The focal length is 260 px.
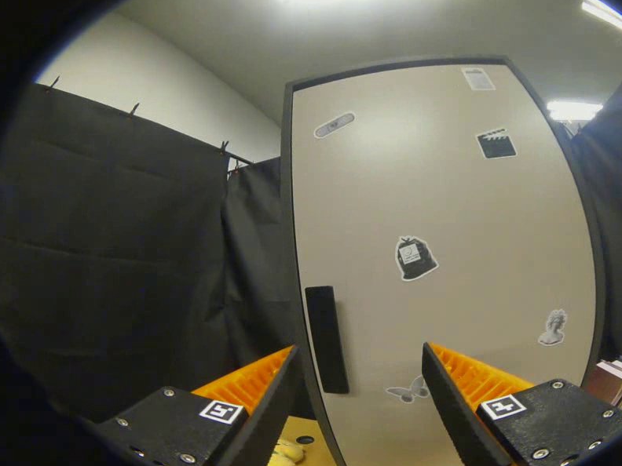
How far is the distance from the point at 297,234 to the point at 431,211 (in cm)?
15.3

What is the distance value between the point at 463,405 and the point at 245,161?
5.920 ft

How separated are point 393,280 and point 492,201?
0.144 meters

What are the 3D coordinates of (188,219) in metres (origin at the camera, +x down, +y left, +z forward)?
(-0.077, 0.597, 1.140)

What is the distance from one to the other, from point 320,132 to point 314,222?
0.141 meters

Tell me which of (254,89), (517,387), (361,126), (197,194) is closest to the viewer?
(517,387)

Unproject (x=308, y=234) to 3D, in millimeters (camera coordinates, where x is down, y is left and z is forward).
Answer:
(2, 3, 294)

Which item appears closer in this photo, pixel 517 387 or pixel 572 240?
pixel 517 387

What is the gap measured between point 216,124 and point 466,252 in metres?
2.082

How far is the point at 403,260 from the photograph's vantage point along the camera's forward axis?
0.246 meters

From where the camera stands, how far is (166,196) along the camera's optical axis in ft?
3.476

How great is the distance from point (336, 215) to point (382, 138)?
12.0cm

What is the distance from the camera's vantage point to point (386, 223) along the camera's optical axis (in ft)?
0.852

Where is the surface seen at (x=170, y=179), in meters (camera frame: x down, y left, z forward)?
(-0.295, 0.702, 1.098)

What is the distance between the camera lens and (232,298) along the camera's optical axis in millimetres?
1119

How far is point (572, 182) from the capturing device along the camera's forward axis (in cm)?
17.2

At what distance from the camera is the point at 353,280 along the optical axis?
0.863 ft

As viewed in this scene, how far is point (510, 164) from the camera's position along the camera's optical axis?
0.211m

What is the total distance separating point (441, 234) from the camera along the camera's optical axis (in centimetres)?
23.4

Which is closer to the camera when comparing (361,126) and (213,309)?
(361,126)

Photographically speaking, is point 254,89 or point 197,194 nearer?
point 197,194

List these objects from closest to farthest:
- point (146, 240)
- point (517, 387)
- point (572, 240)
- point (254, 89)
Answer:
point (517, 387) < point (572, 240) < point (146, 240) < point (254, 89)

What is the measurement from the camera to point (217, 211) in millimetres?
1322
